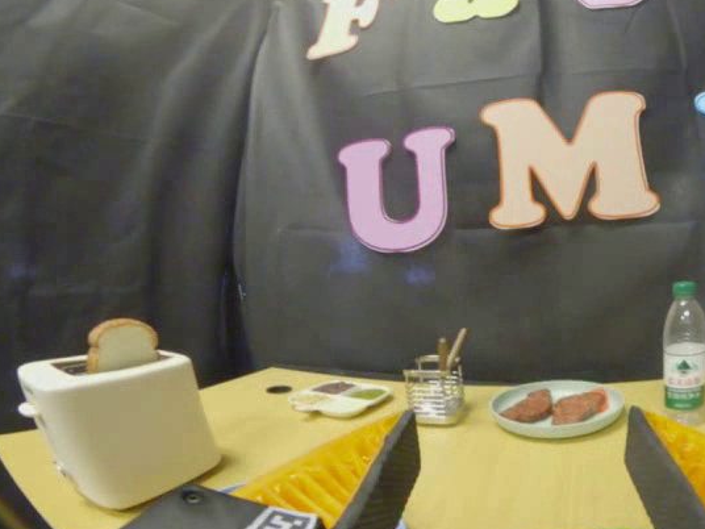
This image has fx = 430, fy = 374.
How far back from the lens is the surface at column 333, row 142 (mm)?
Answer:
1129 millimetres
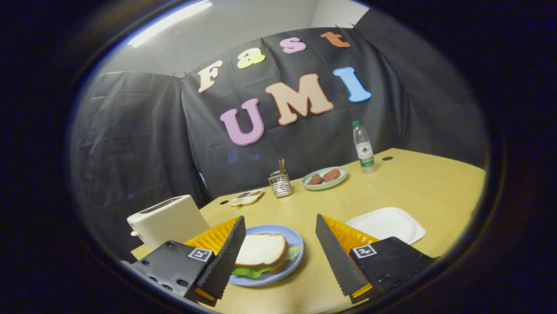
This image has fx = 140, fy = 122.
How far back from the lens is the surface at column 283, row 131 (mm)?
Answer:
890 millimetres
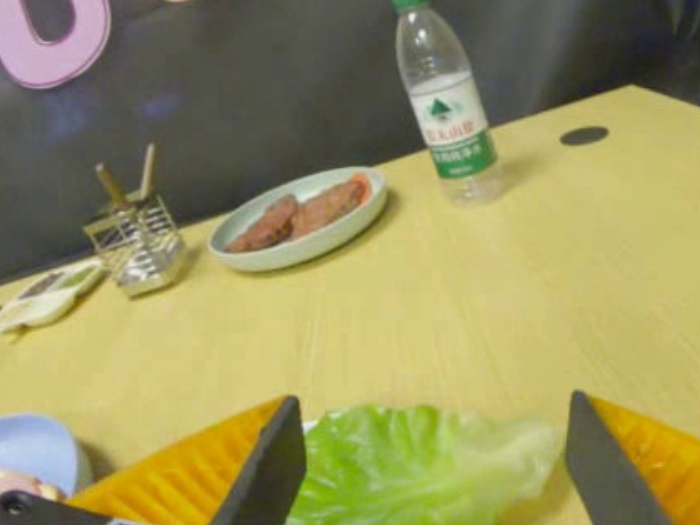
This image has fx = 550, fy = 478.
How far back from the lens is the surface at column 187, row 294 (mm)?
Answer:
562 millimetres
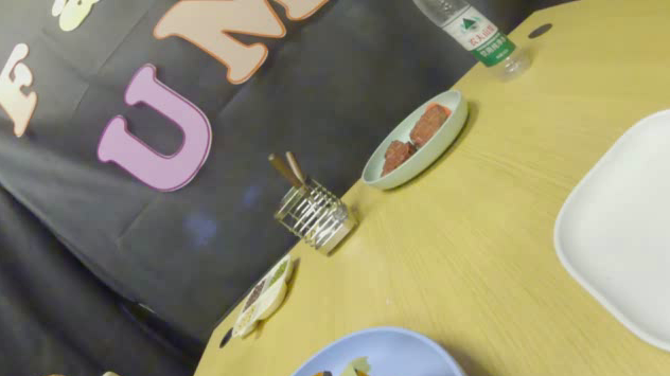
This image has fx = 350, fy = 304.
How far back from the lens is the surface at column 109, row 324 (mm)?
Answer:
739 millimetres
